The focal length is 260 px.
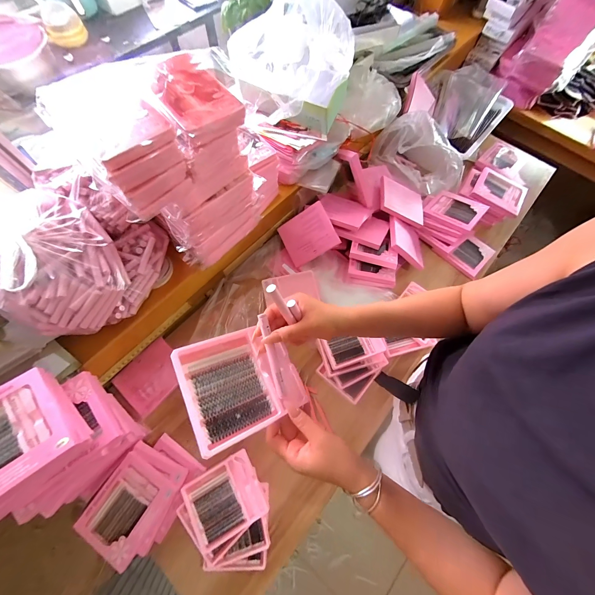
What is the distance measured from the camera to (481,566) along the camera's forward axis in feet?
0.98

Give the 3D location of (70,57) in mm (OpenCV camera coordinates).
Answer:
(-1059, -1119, 1222)

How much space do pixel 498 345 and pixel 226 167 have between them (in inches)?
19.84

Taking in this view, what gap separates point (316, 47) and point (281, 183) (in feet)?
1.08

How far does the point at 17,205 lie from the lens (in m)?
0.48

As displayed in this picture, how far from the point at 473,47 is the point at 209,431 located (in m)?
1.92

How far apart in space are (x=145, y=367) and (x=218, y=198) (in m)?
0.51

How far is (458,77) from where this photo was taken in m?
1.11

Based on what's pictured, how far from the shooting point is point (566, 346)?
0.22m

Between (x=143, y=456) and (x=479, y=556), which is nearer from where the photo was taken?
(x=479, y=556)

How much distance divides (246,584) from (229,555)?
101 millimetres

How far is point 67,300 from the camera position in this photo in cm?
46.8

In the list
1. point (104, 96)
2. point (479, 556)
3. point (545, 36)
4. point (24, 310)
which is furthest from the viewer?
point (545, 36)

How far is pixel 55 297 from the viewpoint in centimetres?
46.2

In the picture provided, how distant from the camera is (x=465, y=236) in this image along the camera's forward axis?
0.90m

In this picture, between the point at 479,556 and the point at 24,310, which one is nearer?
the point at 479,556

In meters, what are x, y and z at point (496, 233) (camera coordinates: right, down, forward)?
(0.717, -0.232, 0.946)

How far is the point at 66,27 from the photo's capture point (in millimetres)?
1209

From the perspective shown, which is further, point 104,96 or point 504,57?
point 504,57

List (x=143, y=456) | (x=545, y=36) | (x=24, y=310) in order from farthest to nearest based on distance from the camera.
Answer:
(x=545, y=36), (x=143, y=456), (x=24, y=310)

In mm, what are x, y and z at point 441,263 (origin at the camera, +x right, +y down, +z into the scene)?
(487, -116, 890)

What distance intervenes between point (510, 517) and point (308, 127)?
2.849 feet

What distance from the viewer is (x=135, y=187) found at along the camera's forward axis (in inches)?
15.10
